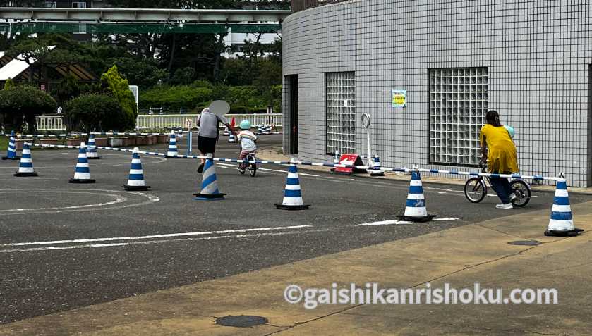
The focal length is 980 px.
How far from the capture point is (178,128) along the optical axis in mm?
56469

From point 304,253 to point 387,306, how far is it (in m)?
3.27

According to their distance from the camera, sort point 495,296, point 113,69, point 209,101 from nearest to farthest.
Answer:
point 495,296
point 113,69
point 209,101

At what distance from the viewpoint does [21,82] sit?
58.4 m

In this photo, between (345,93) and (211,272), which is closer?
(211,272)

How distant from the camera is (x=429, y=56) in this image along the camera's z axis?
25172 millimetres

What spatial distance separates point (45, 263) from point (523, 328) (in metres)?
5.90

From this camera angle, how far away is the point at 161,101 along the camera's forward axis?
3127 inches

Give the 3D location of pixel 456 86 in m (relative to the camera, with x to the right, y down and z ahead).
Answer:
(4.06, -2.05, 24.81)

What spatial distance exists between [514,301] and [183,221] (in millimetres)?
7286

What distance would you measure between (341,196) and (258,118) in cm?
4224

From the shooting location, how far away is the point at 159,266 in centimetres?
1132

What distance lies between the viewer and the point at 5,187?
21406 mm

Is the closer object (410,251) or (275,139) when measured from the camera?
(410,251)

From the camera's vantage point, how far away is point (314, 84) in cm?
2992

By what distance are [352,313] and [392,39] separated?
18.1 meters

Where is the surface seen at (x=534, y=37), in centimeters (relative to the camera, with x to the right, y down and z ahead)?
(551, -302, 2273)

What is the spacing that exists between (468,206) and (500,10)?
7335 millimetres

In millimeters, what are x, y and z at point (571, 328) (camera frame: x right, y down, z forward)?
(2264, 1324, 8094)

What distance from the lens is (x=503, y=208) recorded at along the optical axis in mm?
17453

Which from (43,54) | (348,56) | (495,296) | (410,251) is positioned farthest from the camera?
(43,54)

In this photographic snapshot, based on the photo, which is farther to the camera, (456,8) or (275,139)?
(275,139)

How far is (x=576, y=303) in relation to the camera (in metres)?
9.05
